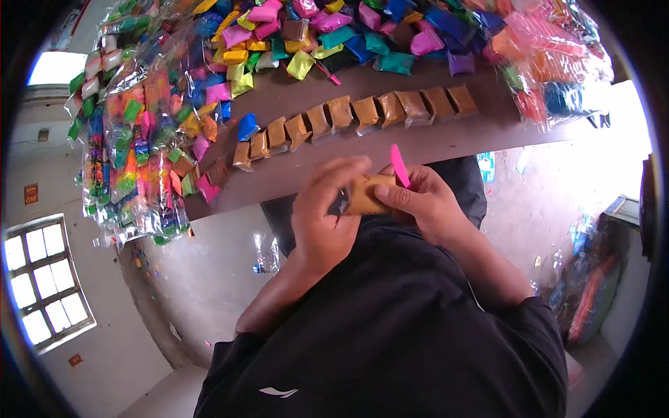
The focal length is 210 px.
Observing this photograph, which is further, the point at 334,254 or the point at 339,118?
the point at 339,118

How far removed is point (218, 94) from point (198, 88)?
6.4cm

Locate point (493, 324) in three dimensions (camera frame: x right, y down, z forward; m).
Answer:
(0.205, 0.147, 0.179)

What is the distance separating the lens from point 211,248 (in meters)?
1.33

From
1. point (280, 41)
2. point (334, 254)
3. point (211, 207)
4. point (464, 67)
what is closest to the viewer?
point (334, 254)

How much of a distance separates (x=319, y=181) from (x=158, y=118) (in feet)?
1.45

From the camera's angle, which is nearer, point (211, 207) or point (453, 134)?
point (453, 134)

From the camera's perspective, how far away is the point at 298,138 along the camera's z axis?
1.209ft

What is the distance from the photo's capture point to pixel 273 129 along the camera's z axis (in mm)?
381

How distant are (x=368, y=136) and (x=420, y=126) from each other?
96 mm

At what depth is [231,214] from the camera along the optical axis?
1.23m

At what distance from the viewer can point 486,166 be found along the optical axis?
2.758 feet

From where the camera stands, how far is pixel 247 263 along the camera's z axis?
1.26m

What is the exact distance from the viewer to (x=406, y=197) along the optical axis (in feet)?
0.69

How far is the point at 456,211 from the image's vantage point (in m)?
0.22

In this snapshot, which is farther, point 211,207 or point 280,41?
point 211,207

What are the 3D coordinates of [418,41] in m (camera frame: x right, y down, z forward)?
(0.163, -0.308, 0.280)

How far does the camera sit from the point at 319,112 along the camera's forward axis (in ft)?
1.17

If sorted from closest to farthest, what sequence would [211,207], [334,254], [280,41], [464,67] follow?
1. [334,254]
2. [464,67]
3. [280,41]
4. [211,207]

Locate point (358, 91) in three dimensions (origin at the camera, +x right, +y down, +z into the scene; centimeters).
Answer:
(5.4, -21.9, 35.6)

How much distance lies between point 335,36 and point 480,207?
462 mm

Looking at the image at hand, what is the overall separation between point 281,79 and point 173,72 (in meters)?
0.34

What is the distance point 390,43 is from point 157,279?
261.1 centimetres
